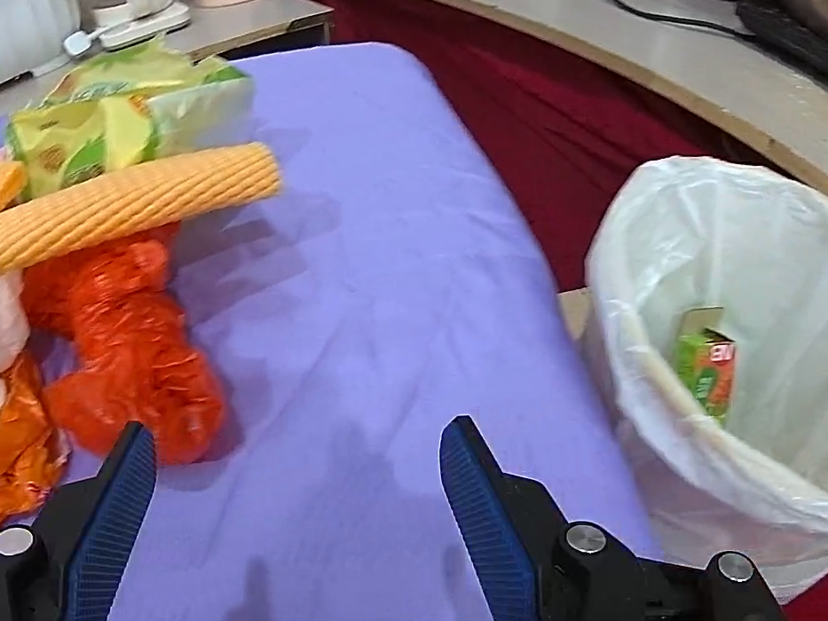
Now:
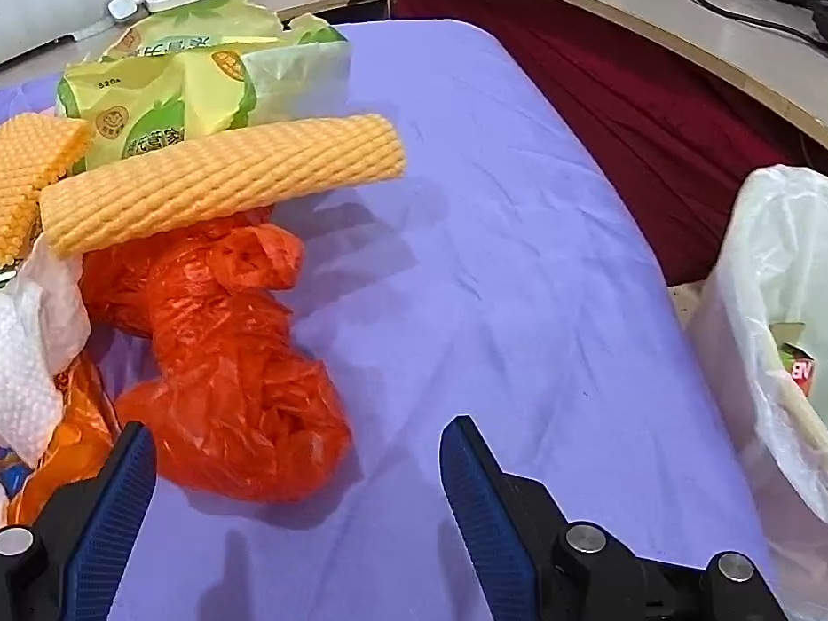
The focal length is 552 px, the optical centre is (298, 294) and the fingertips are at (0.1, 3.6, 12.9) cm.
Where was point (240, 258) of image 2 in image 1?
[130, 268]
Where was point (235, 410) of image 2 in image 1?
[127, 387]
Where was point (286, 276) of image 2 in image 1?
[153, 278]
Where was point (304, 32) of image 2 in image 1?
[206, 74]
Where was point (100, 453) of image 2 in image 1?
[37, 431]
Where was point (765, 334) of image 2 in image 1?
[629, 314]
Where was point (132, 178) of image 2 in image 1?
[52, 209]
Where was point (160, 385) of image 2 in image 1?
[78, 373]
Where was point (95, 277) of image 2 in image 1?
[33, 290]
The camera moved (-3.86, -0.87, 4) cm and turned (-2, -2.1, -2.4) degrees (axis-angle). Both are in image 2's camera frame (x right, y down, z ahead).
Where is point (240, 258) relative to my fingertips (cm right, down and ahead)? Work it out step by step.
In image 1: (130, 268)
Lens distortion: small
Without the rotation = (130, 268) rotated by (2, 2.1, 2.4) degrees = (153, 242)
Disparity in x = 153 - 240 = -87 px
Pixels from centre = 153 - 298 = -145 px
Depth = (focal length * move right - pixels from centre * move ahead) / disparity = (552 * (-3.86) - (-145) * 4) / (-87) = (-2130.72 - (-580)) / (-87) = -1550.72 / (-87) = 17.8 cm
Right of the camera = (x - centre x) * depth / focal length = (240 - 298) * 17.8 / 552 = -1.9 cm
Down from the camera = (y - centre y) * depth / focal length = (258 - 294) * 17.8 / 552 = -1.2 cm
Offset = (right, down, depth) - fingertips = (-1.9, -1.2, 17.8) - (0.1, 3.6, 12.9) = (-2.0, -4.8, 4.9) cm
Between the fingers? no
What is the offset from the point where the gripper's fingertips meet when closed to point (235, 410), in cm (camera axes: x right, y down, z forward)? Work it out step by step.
In image 1: (127, 387)
Lens distortion: too large to triangulate
Depth by eye: about 16.0 cm
Right of the camera = (x - centre x) * depth / focal length = (235 - 298) * 16.0 / 552 = -1.8 cm
Down from the camera = (y - centre y) * depth / focal length = (410 - 294) * 16.0 / 552 = 3.4 cm
Offset = (right, down, depth) - fingertips = (-1.8, 3.4, 16.0) - (0.1, 3.6, 12.9) = (-1.9, -0.2, 3.1) cm
Between the fingers? no
